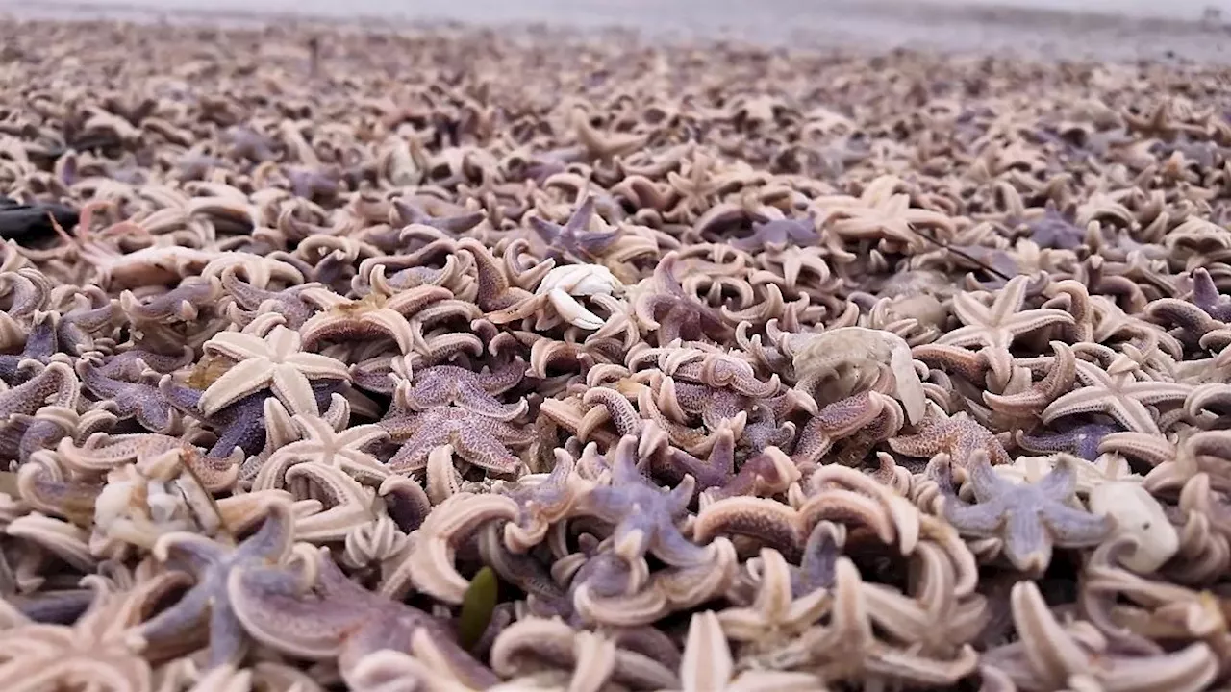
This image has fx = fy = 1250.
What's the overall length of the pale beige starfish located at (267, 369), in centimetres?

8.4 centimetres

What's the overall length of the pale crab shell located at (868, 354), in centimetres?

8.0 centimetres

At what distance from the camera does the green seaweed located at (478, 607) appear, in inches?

23.2 inches

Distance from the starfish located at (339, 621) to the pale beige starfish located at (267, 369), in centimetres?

20.0 centimetres

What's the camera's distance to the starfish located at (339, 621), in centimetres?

57.2 centimetres

